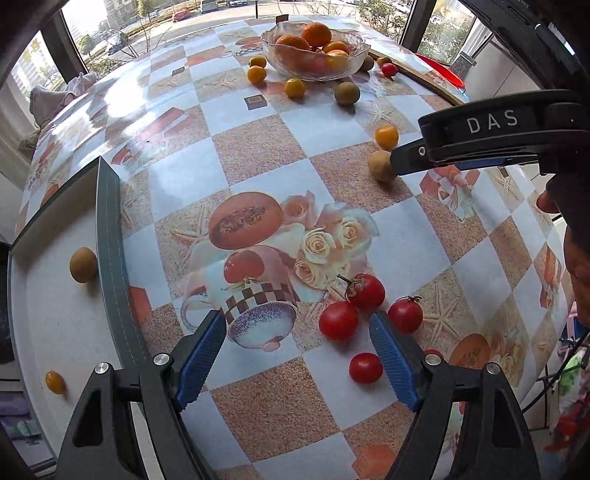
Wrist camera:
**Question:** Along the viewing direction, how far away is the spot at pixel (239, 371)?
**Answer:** 4.9 inches.

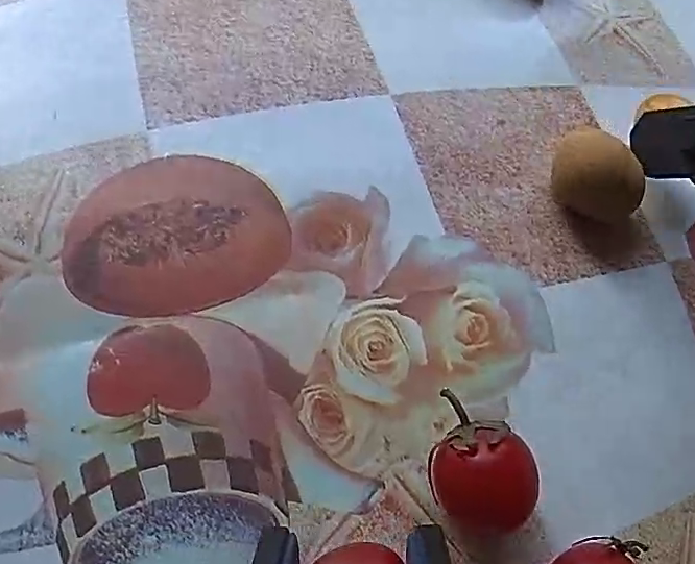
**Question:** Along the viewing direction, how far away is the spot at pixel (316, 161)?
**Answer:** 6.3 inches.

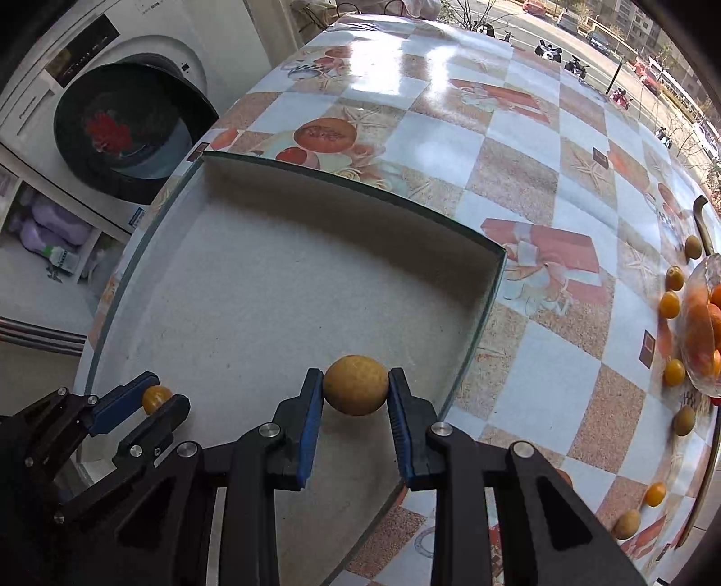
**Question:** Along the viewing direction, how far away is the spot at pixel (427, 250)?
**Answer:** 5.7 inches.

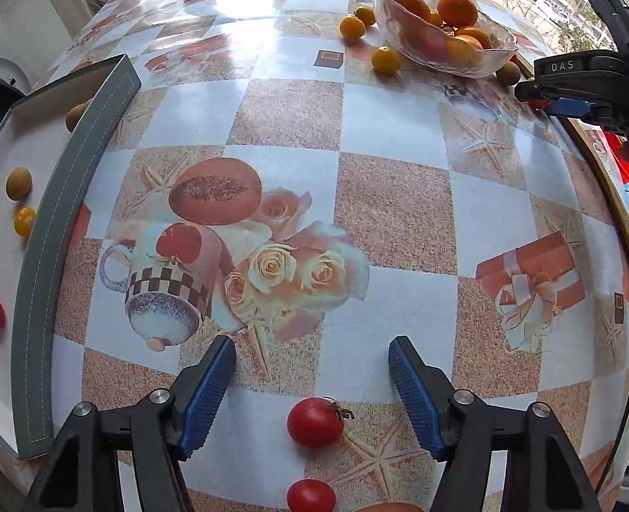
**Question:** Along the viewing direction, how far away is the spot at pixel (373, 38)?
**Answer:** 7.5 inches.

